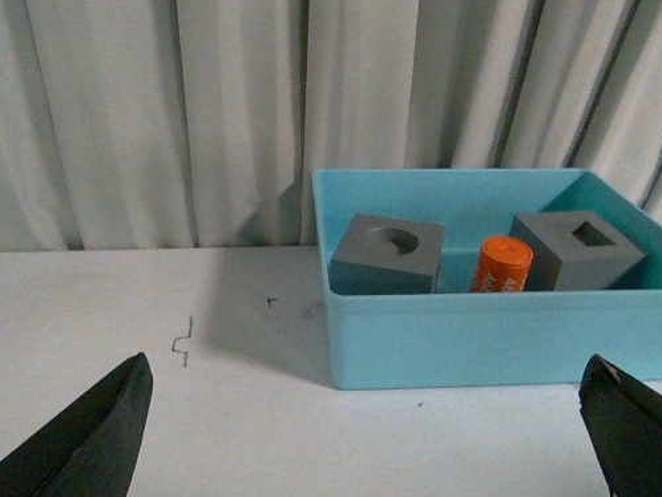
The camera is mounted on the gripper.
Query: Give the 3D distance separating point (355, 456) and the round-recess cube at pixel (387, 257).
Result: 6.6 inches
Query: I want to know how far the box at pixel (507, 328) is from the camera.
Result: 16.1 inches
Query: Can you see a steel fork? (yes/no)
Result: No
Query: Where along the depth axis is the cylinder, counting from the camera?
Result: 17.7 inches
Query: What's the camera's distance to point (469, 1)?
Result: 20.4 inches
